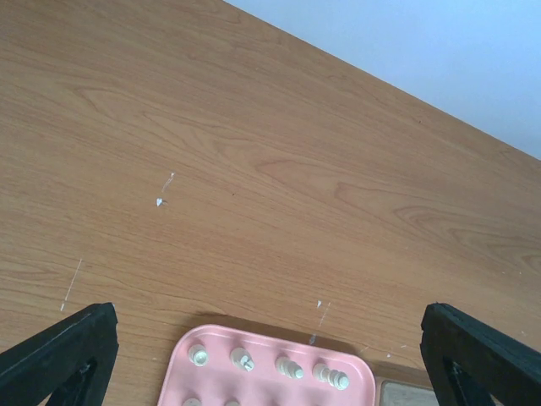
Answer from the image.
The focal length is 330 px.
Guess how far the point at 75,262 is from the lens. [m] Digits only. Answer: 0.30
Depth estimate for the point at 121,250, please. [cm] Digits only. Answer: 32
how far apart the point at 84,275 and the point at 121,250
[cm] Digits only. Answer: 4
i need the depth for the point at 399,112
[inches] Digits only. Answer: 19
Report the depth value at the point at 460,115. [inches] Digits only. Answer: 21
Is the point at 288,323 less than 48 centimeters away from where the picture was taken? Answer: yes
